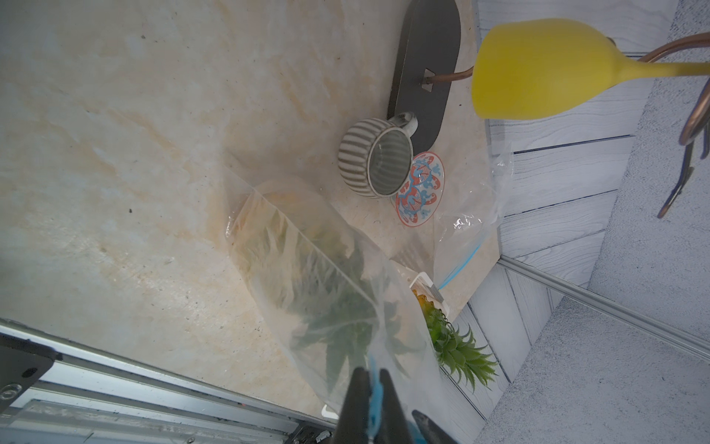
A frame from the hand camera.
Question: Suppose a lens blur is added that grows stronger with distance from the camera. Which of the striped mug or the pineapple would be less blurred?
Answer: The striped mug

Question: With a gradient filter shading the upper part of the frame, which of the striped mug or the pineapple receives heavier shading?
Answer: The striped mug

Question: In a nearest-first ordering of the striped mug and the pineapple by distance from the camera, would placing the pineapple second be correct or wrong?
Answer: Correct

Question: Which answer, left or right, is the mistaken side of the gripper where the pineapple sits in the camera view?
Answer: Left

